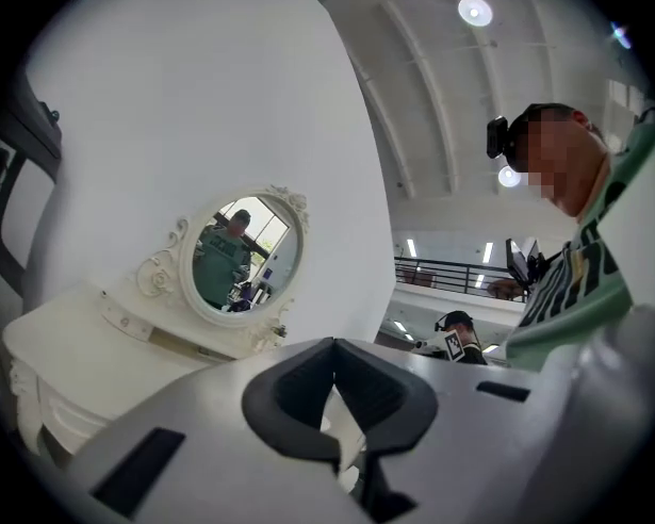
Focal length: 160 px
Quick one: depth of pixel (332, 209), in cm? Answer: Close to 98.2 cm.
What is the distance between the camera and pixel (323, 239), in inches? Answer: Pixel (323, 239) sits about 37.1 in away.
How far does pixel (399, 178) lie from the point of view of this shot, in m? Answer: 4.740 m.
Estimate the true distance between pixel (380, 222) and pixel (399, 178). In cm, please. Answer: ~445.1 cm
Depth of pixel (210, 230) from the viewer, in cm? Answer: Approximately 55.1 cm.
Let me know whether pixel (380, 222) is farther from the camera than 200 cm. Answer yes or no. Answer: no
